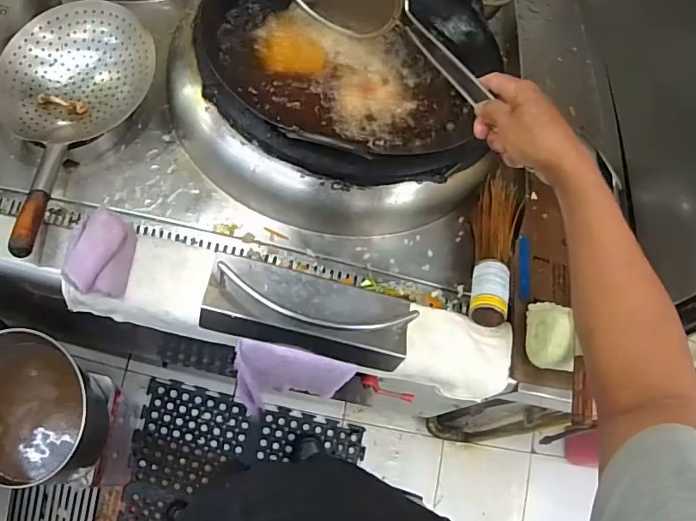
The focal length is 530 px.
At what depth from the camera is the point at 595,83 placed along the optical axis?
0.96 m

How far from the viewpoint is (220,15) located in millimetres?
665

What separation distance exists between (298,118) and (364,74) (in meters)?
0.13

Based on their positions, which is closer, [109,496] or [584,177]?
[584,177]

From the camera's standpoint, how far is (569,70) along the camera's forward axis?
952 millimetres

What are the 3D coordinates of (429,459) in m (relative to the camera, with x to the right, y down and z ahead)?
(0.232, 0.546, 1.374)

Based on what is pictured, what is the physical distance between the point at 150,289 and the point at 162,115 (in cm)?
31.3

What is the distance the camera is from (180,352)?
1313 millimetres

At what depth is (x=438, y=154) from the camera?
691mm

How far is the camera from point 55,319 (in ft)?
3.64

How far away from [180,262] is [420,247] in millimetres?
343

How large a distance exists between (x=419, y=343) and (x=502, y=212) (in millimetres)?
243

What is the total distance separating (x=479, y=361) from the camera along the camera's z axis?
2.187ft

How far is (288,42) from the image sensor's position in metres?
0.70

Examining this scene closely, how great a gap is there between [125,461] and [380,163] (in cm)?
102.7

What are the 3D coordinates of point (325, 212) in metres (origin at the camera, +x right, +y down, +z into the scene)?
(-0.032, -0.068, 0.741)

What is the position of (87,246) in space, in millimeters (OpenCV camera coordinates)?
(-297, -21, 552)

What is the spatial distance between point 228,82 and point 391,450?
106.1cm

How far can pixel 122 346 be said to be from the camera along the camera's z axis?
1.25 m
